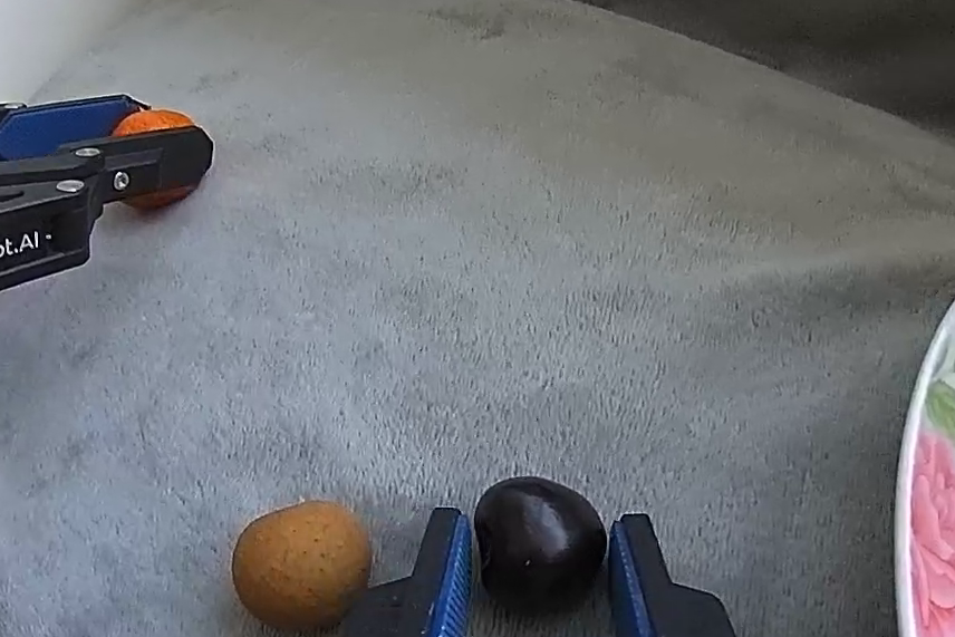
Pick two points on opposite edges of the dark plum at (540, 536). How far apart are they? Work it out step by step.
Real span: about 2.5 cm
Edge pixels: (534, 477), (550, 615)
Span in the image = sqrt((550 - 534)^2 + (615 - 477)^2) = 139 px
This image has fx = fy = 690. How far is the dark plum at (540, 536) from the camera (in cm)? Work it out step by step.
Depth = focal length * real span / span in the image = 690 * 2.5 / 139 = 12.4 cm
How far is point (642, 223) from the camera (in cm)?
17.3
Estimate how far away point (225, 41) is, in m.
0.265
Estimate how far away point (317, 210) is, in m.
0.191
